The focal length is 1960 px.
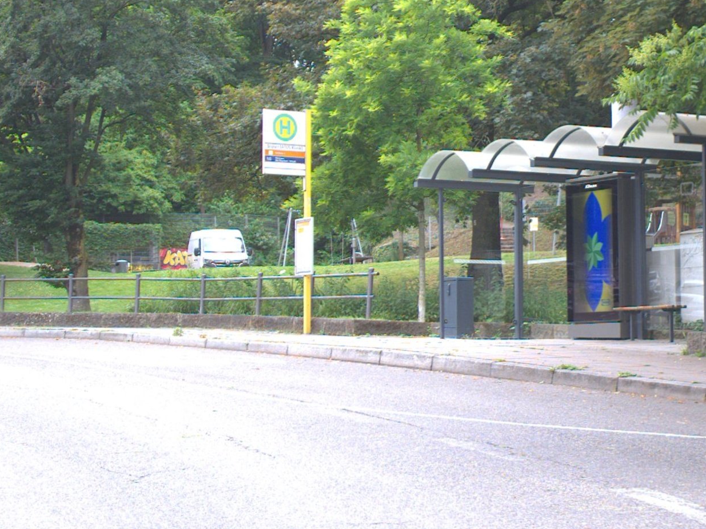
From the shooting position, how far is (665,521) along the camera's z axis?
34.6 ft

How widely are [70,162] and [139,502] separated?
91.8 feet

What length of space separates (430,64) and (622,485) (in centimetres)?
2261

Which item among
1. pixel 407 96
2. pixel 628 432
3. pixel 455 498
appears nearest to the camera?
pixel 455 498

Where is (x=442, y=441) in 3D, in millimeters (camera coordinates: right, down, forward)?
(668, 1313, 14555)

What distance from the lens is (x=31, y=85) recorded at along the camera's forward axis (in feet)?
128

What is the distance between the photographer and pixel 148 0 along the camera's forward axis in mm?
38950

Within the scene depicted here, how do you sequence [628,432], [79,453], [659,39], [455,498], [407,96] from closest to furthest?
[455,498]
[79,453]
[628,432]
[659,39]
[407,96]

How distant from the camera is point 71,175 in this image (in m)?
38.7

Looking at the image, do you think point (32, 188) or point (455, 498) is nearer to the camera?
point (455, 498)

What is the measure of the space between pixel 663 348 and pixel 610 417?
721 centimetres

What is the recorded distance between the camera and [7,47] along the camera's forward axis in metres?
38.1

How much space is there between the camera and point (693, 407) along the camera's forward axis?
58.1 ft

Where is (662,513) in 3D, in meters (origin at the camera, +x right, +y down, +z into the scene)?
(1.72, 1.38, 10.83)

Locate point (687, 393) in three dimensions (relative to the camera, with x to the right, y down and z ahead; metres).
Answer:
(3.14, 1.20, 18.26)

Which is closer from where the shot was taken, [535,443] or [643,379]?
[535,443]

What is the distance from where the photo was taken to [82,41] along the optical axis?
3719 centimetres

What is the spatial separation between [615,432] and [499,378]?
5.56 metres

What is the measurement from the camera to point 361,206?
3551 centimetres

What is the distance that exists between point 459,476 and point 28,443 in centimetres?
382

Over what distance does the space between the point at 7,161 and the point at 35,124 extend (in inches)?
51.8

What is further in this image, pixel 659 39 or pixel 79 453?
pixel 659 39

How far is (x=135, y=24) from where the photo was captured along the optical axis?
3843 centimetres
